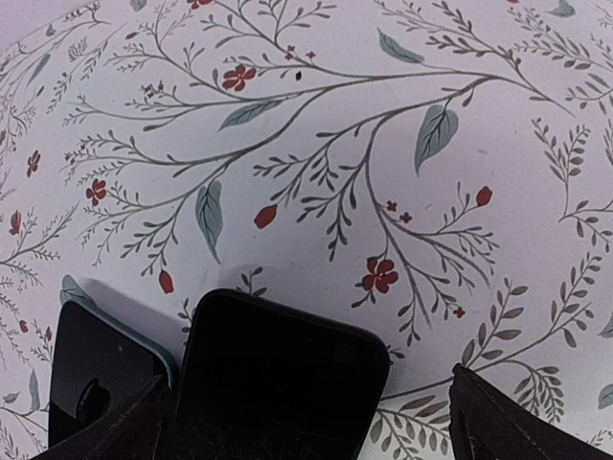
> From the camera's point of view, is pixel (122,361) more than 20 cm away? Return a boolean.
False
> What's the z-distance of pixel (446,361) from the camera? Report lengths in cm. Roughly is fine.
10 cm.
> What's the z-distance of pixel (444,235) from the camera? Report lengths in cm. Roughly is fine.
11 cm.
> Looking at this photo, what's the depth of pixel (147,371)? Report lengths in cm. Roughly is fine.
11 cm.
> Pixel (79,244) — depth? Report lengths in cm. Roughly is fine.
14 cm.
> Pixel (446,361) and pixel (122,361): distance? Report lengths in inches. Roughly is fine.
5 in.
